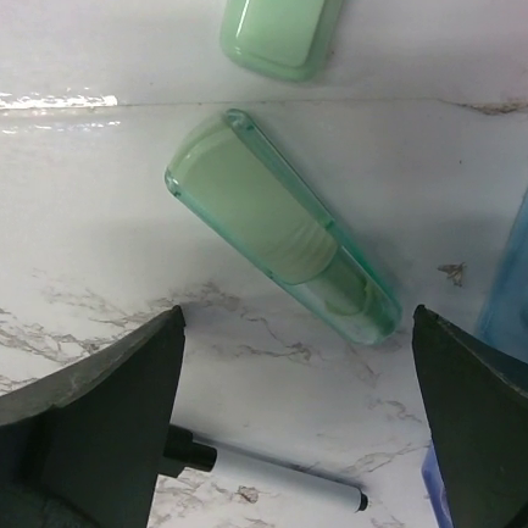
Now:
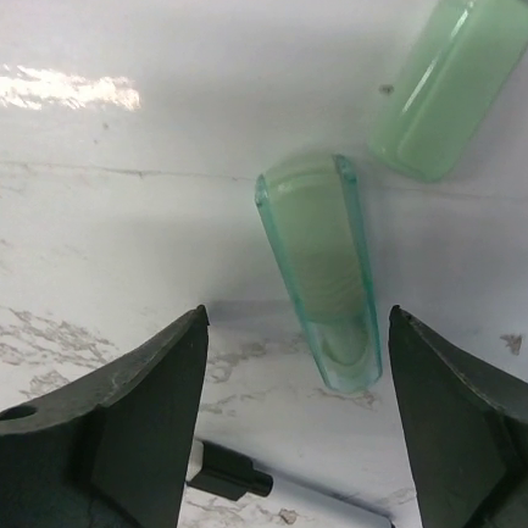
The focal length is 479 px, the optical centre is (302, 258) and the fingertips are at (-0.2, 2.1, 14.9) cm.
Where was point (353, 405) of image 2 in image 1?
[288, 362]
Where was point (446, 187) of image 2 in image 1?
[333, 91]
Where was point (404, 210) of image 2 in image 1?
[295, 124]
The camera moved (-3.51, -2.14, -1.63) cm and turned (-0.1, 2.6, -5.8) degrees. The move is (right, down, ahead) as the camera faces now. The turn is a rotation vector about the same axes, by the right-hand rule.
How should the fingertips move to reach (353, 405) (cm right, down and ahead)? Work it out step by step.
In image 1: (288, 362)
Lens distortion: small
With the camera's turn undone = (288, 362) rotated by (0.1, -2.6, 5.8) degrees = (256, 358)
Parallax in x = 256 - 353 = -97 px
Pixels from centre = 256 - 302 = -46 px
Depth = (focal length × move right - pixels from centre × move ahead) / parallax = (479 × (-3.51) - (-46) × (-1.63)) / (-97) = (-1681.29 - 74.98) / (-97) = -1756.27 / (-97) = 18.1 cm
Right of the camera = (x - centre x) × depth / focal length = (353 - 302) × 18.1 / 479 = 1.9 cm
Down from the camera = (y - centre y) × depth / focal length = (405 - 258) × 18.1 / 479 = 5.6 cm
Offset = (right, down, depth) - fingertips = (1.9, 5.6, 18.1) - (-0.2, 2.1, 14.9) = (2.1, 3.5, 3.2) cm
Between the fingers? no
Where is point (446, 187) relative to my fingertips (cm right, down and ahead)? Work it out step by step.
In image 1: (333, 91)
Lens distortion: small
With the camera's turn undone = (333, 91) rotated by (0.1, -2.6, 5.8) degrees = (328, 93)
Parallax in x = 328 - 446 = -118 px
Pixels from centre = 328 - 302 = 26 px
Depth = (focal length × move right - pixels from centre × move ahead) / parallax = (479 × (-3.51) - 26 × (-1.63)) / (-118) = (-1681.29 - (-42.38)) / (-118) = -1638.91 / (-118) = 13.9 cm
Right of the camera = (x - centre x) × depth / focal length = (446 - 302) × 13.9 / 479 = 4.2 cm
Down from the camera = (y - centre y) × depth / focal length = (187 - 258) × 13.9 / 479 = -2.1 cm
Offset = (right, down, depth) - fingertips = (4.2, -2.1, 13.9) - (-0.2, 2.1, 14.9) = (4.4, -4.2, -1.0) cm
Between the fingers? no
